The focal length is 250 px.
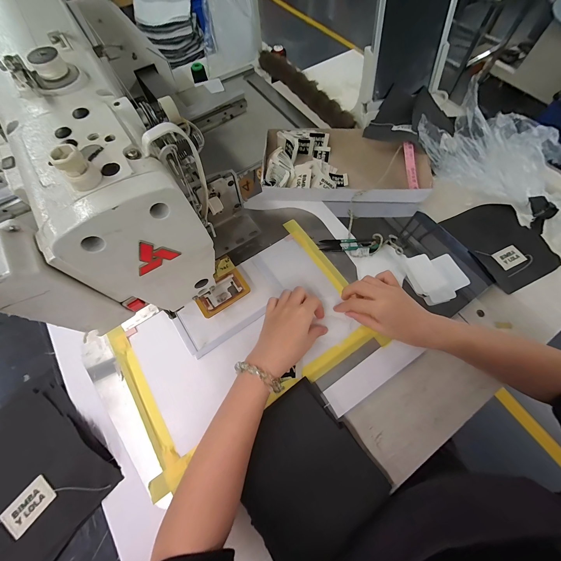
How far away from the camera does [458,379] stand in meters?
0.38

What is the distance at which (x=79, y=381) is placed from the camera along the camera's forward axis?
1.211 ft

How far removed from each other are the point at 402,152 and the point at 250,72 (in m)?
0.48

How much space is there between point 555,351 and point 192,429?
492 millimetres

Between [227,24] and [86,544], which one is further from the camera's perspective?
[227,24]

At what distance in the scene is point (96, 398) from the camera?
358 mm

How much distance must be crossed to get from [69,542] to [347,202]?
617 mm

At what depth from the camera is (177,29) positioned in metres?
1.09

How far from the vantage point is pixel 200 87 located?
63.9cm

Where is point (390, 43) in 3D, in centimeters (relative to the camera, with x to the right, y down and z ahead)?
(20.7, -44.5, 47.2)

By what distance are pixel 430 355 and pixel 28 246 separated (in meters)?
0.48

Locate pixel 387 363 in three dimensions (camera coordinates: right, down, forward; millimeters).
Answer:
(159, 125, 375)

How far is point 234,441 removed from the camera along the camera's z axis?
25.6 cm

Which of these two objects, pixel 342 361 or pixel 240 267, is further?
pixel 240 267

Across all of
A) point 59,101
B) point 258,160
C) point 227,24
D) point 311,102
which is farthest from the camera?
point 227,24

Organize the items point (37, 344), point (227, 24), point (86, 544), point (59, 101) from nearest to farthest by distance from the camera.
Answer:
point (59, 101)
point (86, 544)
point (37, 344)
point (227, 24)

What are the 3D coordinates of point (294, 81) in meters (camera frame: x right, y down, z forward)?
(0.035, -0.497, 0.628)

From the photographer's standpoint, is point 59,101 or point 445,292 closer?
point 59,101

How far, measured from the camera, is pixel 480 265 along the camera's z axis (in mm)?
429

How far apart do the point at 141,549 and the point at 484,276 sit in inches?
24.04

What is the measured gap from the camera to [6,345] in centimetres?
37.8

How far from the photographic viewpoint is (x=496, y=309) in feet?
1.37

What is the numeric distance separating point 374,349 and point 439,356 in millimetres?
102
